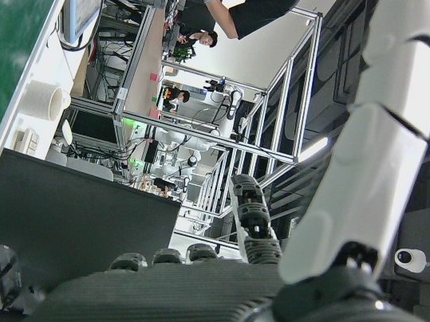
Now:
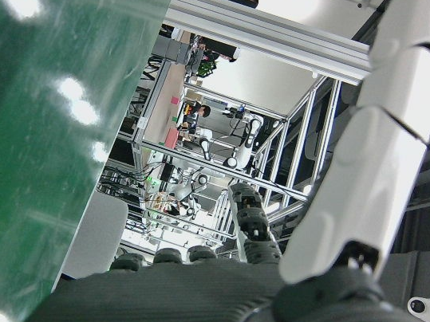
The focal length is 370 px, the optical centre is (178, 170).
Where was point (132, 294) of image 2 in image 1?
on the gripper
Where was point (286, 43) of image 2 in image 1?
out of view
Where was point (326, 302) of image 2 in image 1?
on the gripper
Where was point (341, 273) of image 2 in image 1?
on the gripper
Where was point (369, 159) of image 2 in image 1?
moved
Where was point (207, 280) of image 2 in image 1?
on the gripper
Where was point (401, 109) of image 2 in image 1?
moved
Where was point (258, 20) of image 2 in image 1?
out of view
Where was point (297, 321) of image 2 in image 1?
on the gripper
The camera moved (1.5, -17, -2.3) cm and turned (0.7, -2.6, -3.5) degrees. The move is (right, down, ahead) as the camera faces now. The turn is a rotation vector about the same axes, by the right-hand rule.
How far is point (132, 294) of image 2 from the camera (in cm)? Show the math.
Same point in image 1: it moves with the camera, so can't triangulate
Depth by eye ≈ 9.1 cm
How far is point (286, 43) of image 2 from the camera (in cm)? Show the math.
Same point in image 1: out of view, so can't triangulate
Depth by eye ≈ 58.9 cm
